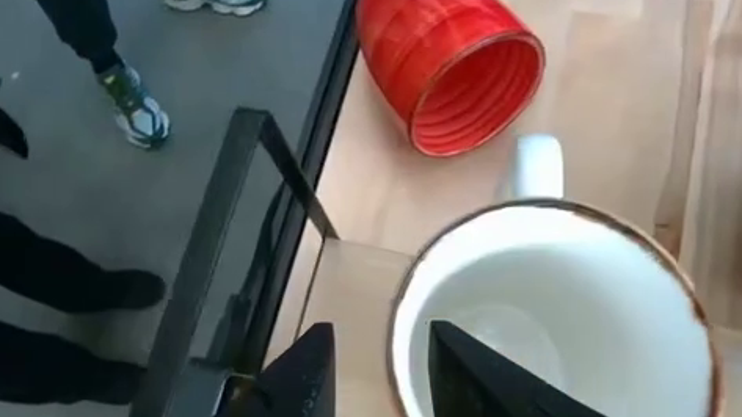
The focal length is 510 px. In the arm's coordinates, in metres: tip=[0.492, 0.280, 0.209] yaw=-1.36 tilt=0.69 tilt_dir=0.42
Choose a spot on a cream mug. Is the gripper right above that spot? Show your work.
Cream mug: pixel (551, 279)
Spot straight below the gripper: (397, 362)
Offset right in the image ≈ 0.049 m
Offset up in the image ≈ 0.026 m
Image right, in the arm's axes = (cos(yaw), sin(yaw)) = (cos(-1.36), sin(-1.36)) = (0.209, -0.978)
Image up, in the arm's axes = (-sin(yaw), cos(yaw)) = (0.978, 0.209)
Move = offset right × image right + offset up × image up = 0.049 × (0.209, -0.978) + 0.026 × (0.978, 0.209) = (0.036, -0.042) m
Goal = tip + move = (0.492, 0.280) + (0.036, -0.042) = (0.528, 0.238) m
Distance to move = √(0.036² + (-0.042)²) = 0.055 m
Lined up (within 0.02 m)? 0.055 ≥ 0.02, so no
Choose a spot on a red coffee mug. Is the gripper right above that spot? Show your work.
Red coffee mug: pixel (454, 52)
Spot straight below the gripper: (397, 362)
Offset right in the image ≈ 0.031 m
Offset up in the image ≈ 0.161 m
Image right, in the arm's axes = (cos(yaw), sin(yaw)) = (cos(-1.36), sin(-1.36)) = (0.209, -0.978)
Image up, in the arm's axes = (-sin(yaw), cos(yaw)) = (0.978, 0.209)
Move = offset right × image right + offset up × image up = 0.031 × (0.209, -0.978) + 0.161 × (0.978, 0.209) = (0.164, 0.003) m
Goal = tip + move = (0.492, 0.280) + (0.164, 0.003) = (0.656, 0.283) m
Distance to move = √(0.164² + 0.003²) = 0.164 m
Lined up (within 0.02 m)? 0.164 ≥ 0.02, so no
